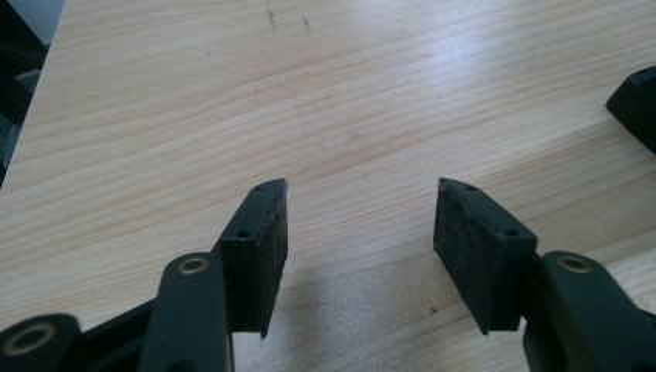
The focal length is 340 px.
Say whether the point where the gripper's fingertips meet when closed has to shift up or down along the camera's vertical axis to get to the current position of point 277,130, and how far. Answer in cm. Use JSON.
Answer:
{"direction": "up", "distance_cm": 3.4}

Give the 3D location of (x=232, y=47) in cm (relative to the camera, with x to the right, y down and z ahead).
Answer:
(-6.0, -8.6, 20.9)

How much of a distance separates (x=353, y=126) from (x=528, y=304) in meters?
0.111

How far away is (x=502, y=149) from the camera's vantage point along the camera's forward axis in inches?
5.72

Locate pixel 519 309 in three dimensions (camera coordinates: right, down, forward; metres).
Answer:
(0.041, 0.026, 0.071)

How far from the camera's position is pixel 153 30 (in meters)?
0.230

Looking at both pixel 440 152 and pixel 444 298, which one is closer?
pixel 444 298

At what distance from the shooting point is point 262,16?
0.226 metres

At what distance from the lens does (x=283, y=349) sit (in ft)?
0.361

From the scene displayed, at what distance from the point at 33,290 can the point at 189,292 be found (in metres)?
0.118

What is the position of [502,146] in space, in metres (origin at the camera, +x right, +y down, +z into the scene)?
(0.076, -0.017, 0.146)

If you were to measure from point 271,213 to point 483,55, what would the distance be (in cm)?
15.9

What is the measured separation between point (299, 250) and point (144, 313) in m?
0.069

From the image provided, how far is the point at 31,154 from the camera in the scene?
17.4 cm

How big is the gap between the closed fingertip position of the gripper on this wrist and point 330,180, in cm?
3.5

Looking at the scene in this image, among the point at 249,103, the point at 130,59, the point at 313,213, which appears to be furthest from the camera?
the point at 130,59

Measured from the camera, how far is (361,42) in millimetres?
198

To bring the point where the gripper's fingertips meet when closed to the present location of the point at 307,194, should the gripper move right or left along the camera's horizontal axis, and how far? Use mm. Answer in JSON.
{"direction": "left", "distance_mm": 19}

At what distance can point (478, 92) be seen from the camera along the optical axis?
166mm

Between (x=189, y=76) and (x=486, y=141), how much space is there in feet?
0.543

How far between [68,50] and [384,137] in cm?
22.5

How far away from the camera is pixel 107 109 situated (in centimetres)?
18.8

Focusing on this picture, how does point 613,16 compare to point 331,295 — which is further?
point 613,16

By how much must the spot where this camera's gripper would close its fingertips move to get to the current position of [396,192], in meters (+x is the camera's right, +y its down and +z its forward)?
(0.019, -0.004, 0.025)

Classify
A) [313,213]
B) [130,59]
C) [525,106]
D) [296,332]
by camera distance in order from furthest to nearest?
[130,59]
[525,106]
[313,213]
[296,332]

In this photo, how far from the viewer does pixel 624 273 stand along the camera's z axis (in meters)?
0.112

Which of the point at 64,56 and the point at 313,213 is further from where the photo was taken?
the point at 64,56
